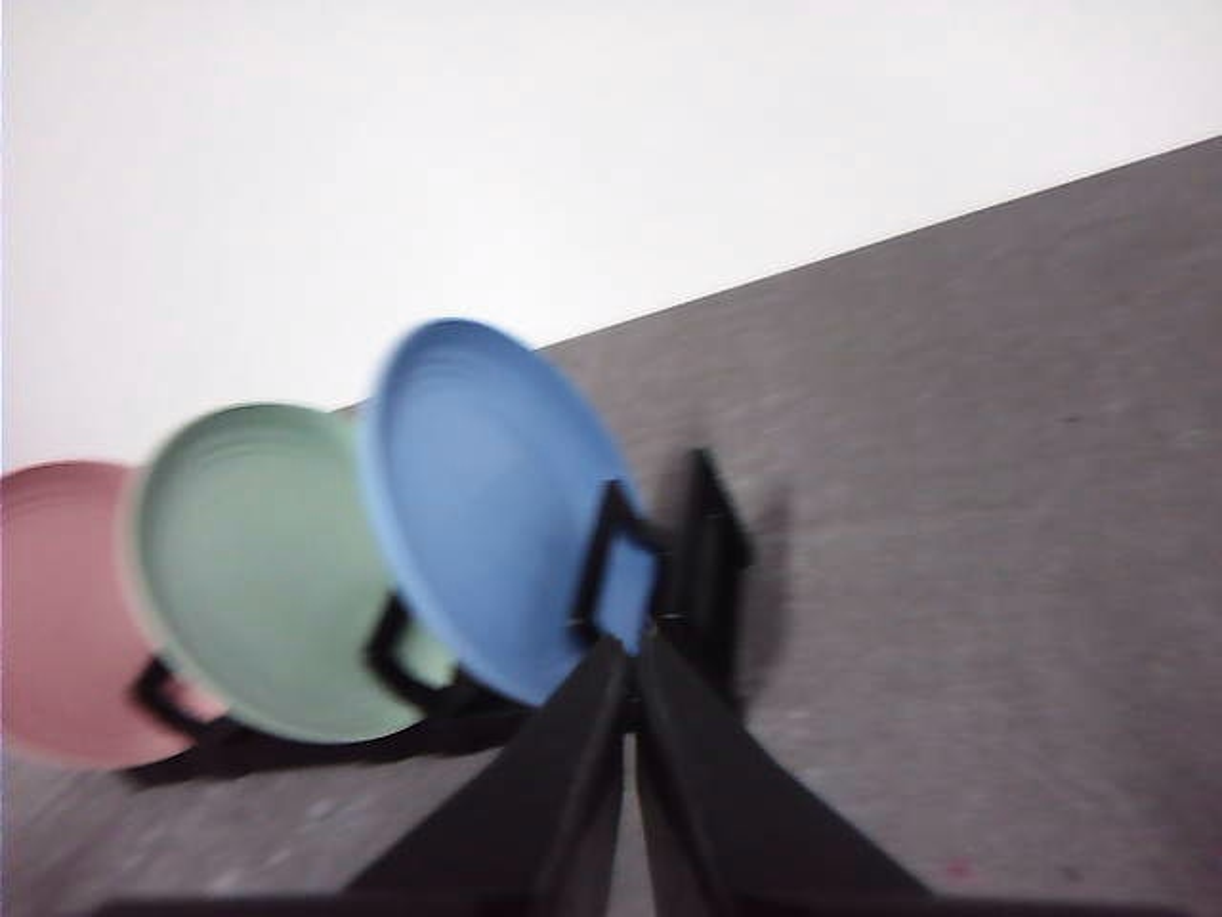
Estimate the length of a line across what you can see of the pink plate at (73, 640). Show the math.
Actual span ≈ 18.9 cm
Edges: (35, 466), (104, 767)
Apparent span = sqrt((104 - 35)^2 + (767 - 466)^2) = 309 px
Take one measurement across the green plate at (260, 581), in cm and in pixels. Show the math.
Actual span ≈ 17.9 cm
Edges: (219, 413), (298, 738)
Apparent span = sqrt((298 - 219)^2 + (738 - 413)^2) = 334 px
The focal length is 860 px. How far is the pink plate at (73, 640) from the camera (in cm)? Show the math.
Distance from the camera = focal length * actual span / apparent span = 860 * 18.9 / 309 = 52.6 cm
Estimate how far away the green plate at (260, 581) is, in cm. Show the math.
Distance from the camera = focal length * actual span / apparent span = 860 * 17.9 / 334 = 46.1 cm
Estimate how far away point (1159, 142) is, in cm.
64.6
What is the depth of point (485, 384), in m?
0.450
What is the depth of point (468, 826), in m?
0.075
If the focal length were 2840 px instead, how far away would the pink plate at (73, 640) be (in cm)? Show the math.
Distance from the camera = focal length * actual span / apparent span = 2840 * 18.9 / 309 = 173.7 cm
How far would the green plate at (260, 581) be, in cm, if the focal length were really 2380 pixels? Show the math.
Distance from the camera = focal length * actual span / apparent span = 2380 * 17.9 / 334 = 127.6 cm
